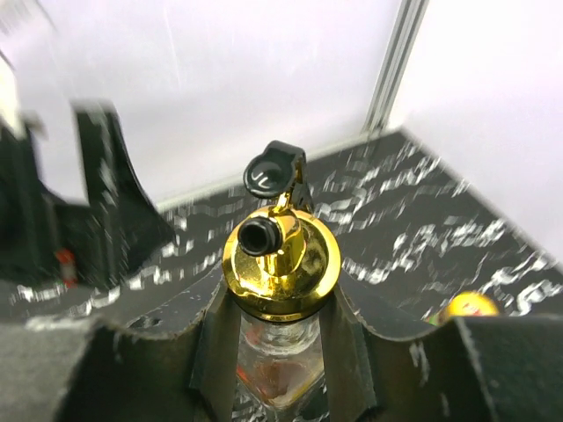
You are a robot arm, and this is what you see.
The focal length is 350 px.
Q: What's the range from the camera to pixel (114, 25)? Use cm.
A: 37.9 cm from the camera.
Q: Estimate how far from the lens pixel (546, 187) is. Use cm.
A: 49.3 cm.
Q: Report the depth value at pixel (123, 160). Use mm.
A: Depth: 189 mm.
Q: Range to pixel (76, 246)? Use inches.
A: That's 7.5 in.
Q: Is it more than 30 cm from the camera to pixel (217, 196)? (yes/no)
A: yes
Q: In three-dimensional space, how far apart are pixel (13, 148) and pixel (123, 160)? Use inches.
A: About 1.9 in apart.
